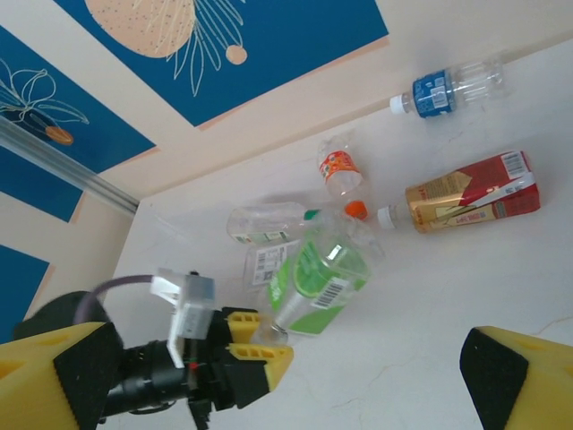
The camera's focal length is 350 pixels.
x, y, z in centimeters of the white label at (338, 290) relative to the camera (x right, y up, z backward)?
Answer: (4.3, -6.0, -27.8)
